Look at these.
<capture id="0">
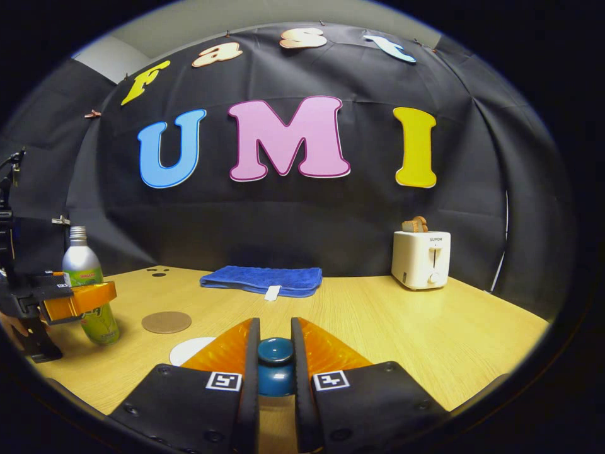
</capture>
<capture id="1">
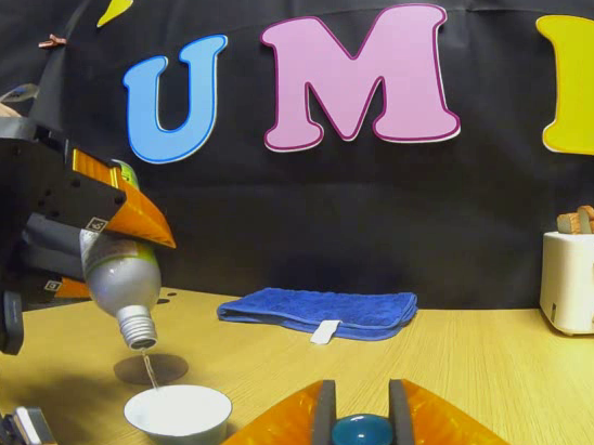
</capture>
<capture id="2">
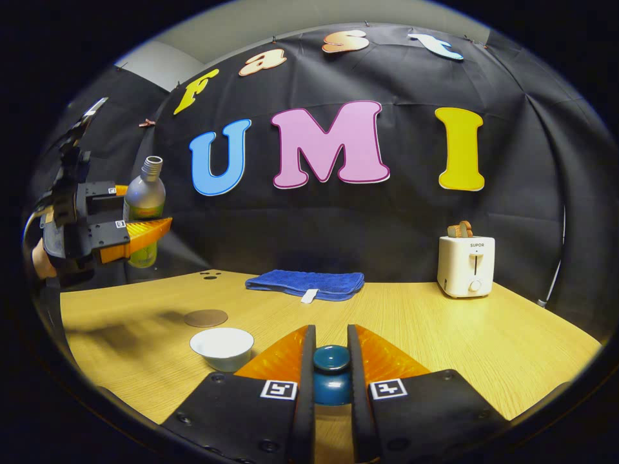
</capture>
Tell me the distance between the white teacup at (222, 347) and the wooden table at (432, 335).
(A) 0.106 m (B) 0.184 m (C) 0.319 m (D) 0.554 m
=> C
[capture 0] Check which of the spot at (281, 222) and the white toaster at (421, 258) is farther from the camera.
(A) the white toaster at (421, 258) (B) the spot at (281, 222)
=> B
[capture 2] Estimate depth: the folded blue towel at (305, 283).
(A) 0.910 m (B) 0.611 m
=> B
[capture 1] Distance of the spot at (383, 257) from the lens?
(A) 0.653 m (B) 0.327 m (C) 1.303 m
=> A
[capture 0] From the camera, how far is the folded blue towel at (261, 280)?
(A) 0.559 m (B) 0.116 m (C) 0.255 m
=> A
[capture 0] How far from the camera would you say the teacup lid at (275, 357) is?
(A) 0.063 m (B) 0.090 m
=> B
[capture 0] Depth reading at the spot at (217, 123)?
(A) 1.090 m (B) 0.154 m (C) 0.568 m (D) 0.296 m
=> C
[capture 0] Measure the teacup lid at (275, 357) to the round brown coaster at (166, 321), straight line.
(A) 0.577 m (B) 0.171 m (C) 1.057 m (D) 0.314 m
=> D
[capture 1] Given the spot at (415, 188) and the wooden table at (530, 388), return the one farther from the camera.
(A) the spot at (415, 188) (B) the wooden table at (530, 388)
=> A
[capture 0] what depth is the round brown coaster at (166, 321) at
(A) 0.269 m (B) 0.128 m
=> A
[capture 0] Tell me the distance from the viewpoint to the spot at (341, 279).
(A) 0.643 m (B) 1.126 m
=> A
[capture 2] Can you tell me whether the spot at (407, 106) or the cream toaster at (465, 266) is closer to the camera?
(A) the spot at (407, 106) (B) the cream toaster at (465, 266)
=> B
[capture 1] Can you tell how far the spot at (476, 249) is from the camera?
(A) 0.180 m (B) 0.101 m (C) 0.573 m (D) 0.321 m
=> C
